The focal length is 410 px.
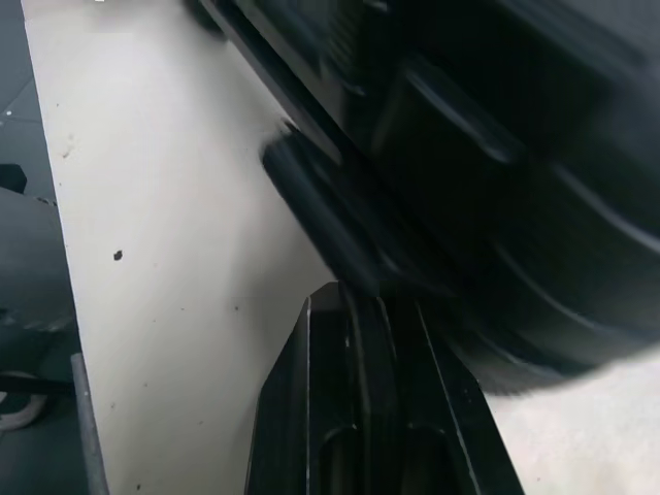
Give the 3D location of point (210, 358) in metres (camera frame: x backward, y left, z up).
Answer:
(-0.092, 0.026, -0.024)

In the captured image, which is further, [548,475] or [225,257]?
[225,257]

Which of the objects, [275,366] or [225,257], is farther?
[225,257]

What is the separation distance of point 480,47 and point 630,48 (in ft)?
0.066

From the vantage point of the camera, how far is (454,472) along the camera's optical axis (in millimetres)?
53

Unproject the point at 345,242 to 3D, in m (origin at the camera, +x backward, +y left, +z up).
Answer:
(-0.066, -0.003, 0.002)

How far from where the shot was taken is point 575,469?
8.4 cm

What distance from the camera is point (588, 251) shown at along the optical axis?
63 millimetres

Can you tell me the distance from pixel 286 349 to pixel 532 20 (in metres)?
0.067

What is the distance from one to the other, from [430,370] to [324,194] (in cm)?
3.3

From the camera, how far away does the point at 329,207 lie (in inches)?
2.64

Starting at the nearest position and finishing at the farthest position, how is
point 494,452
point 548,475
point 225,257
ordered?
1. point 494,452
2. point 548,475
3. point 225,257

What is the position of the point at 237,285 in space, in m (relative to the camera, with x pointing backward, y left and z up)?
(-0.103, 0.023, -0.008)

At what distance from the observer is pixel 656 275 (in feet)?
0.200

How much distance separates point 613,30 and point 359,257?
0.157ft

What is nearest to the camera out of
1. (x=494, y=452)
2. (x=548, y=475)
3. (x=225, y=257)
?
(x=494, y=452)

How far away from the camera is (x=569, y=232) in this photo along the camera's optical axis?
0.064 metres

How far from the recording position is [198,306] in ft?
0.333

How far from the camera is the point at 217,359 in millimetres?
91

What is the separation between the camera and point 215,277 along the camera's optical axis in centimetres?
10.6

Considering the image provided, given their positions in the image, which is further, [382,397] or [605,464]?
[605,464]
